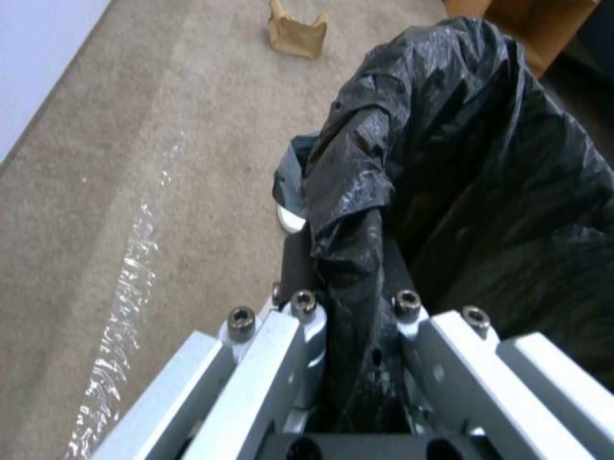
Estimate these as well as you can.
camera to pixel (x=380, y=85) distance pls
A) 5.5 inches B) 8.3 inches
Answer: A
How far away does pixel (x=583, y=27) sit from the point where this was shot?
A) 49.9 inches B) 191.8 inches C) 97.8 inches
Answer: A
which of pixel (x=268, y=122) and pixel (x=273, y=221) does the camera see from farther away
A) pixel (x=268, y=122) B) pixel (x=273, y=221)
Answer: A
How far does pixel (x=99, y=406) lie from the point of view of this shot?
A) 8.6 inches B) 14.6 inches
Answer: B
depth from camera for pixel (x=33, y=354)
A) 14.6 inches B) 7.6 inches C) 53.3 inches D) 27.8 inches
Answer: A
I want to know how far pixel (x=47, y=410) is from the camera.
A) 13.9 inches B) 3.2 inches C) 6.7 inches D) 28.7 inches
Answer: A
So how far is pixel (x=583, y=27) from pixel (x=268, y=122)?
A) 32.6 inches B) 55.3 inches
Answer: B
